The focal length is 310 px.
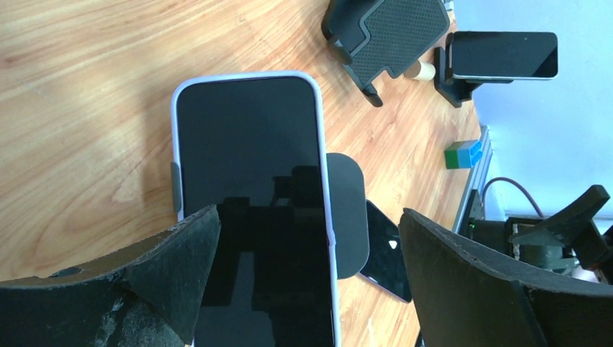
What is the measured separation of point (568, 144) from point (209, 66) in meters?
0.800

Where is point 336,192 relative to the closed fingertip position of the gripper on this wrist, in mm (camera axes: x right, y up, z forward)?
(14, 9, 17)

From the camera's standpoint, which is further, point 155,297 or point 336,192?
point 336,192

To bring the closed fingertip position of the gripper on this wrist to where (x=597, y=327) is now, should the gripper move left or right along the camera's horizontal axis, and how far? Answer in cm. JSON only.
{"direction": "right", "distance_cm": 4.9}

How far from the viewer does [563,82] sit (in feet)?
2.005

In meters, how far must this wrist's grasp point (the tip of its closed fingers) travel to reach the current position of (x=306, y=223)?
0.006

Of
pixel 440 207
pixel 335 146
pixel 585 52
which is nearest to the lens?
pixel 335 146

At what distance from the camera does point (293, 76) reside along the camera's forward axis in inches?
6.06

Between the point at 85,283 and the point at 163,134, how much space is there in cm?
12.1

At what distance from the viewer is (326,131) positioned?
10.82 inches

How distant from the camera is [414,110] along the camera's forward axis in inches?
16.52

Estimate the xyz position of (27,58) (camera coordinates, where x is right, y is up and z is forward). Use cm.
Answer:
(-11.7, 4.9, 12.7)

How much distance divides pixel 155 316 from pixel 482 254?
0.096 m

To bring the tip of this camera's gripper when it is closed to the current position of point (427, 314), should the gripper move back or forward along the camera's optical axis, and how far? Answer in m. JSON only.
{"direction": "back", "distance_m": 0.036}

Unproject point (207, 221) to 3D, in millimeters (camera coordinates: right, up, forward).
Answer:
(-44, -19, 130)

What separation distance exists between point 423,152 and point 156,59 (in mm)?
368

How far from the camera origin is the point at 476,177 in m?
0.653

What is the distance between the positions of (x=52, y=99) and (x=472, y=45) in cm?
49.6

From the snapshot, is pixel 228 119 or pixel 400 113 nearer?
pixel 228 119

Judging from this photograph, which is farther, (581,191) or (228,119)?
(581,191)

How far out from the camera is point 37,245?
12.8 cm

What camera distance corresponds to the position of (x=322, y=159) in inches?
6.05

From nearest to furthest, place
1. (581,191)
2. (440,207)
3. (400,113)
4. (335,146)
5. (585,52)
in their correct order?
(335,146)
(400,113)
(440,207)
(585,52)
(581,191)

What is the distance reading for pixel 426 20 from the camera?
25.9 cm

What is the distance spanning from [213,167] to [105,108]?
58mm

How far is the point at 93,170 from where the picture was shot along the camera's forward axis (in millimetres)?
143

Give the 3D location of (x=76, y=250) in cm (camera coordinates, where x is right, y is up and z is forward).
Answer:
(-10.5, -3.3, 13.7)
